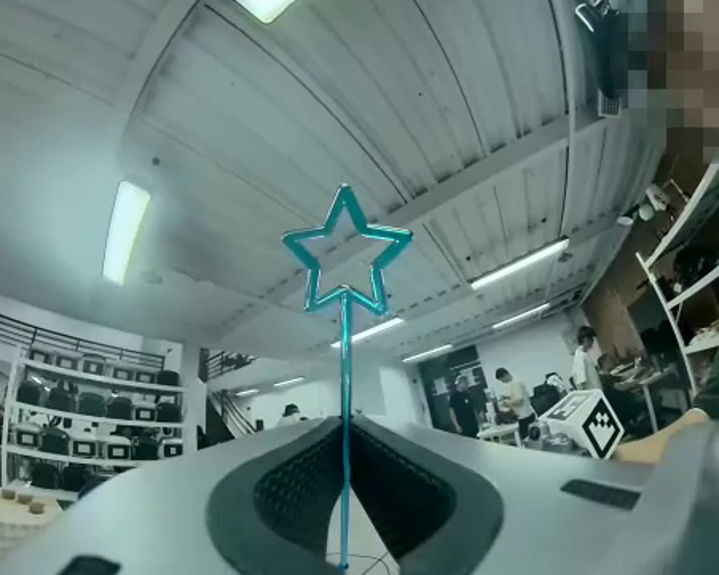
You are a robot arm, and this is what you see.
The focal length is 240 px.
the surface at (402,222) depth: 2.0 m.
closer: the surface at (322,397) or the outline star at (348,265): The outline star at (348,265).
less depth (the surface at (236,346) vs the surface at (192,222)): The surface at (192,222).
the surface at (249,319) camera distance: 3.0 m.
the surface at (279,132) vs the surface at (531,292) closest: The surface at (279,132).
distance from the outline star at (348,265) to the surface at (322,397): 3.1 m.
